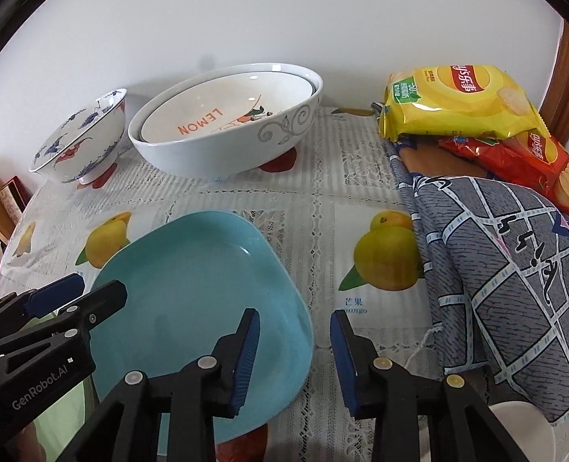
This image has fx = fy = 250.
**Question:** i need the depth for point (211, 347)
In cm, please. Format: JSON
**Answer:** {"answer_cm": 13.4}

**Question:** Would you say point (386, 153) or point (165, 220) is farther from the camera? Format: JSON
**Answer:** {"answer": "point (386, 153)"}

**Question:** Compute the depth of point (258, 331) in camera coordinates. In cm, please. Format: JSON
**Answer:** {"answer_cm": 10.6}

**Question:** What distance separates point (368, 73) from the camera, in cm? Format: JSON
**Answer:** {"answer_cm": 27.9}

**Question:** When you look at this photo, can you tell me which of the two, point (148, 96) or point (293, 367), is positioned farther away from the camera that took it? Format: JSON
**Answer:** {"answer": "point (148, 96)"}

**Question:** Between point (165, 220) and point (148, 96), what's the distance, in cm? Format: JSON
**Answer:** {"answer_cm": 26.5}

